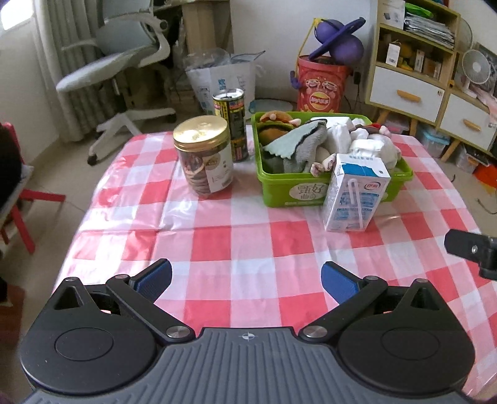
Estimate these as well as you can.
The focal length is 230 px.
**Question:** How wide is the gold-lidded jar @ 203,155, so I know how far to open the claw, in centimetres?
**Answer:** 7.9cm

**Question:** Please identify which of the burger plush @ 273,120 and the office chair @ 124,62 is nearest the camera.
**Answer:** the burger plush

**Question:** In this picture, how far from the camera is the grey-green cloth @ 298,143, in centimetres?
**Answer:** 29.8cm

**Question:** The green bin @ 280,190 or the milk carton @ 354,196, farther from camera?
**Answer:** the green bin

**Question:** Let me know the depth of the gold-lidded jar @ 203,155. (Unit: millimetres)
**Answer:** 313mm

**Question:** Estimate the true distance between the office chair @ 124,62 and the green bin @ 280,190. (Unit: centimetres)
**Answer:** 94.5cm

